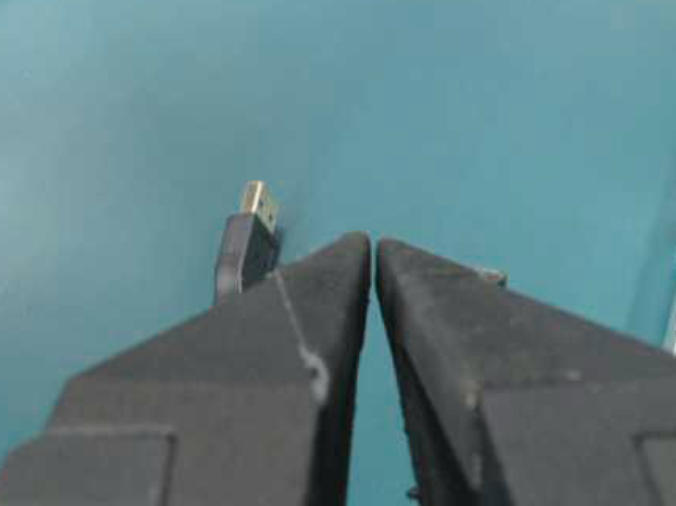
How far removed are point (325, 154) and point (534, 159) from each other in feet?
0.222

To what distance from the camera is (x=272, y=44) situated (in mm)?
327

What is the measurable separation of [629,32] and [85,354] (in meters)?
0.226

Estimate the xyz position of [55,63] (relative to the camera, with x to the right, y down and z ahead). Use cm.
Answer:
(-8.4, -5.6, 30.2)

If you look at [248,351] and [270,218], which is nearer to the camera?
[248,351]

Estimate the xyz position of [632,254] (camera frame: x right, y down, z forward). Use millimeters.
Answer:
(88, 0, 304)

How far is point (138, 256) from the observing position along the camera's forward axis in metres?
0.268

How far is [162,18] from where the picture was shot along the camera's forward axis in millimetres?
324

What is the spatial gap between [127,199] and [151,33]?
0.222 ft

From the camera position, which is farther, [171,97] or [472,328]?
[171,97]

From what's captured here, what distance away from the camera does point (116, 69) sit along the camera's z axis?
30.6 cm

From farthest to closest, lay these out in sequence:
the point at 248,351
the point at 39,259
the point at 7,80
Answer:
the point at 7,80 > the point at 39,259 > the point at 248,351

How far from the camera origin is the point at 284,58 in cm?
32.4

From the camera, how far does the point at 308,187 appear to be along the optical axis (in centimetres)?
29.4

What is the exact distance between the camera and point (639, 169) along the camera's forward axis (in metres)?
0.326

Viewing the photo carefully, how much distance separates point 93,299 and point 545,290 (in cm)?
12.4

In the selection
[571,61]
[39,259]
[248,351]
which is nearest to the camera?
[248,351]

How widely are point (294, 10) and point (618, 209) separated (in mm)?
125

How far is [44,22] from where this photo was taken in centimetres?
31.1

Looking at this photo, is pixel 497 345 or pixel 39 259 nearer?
pixel 497 345

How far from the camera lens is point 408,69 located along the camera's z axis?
0.333 metres

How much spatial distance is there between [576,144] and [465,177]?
0.044 m

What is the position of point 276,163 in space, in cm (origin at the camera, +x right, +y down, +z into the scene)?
(-1.8, -2.6, 29.7)
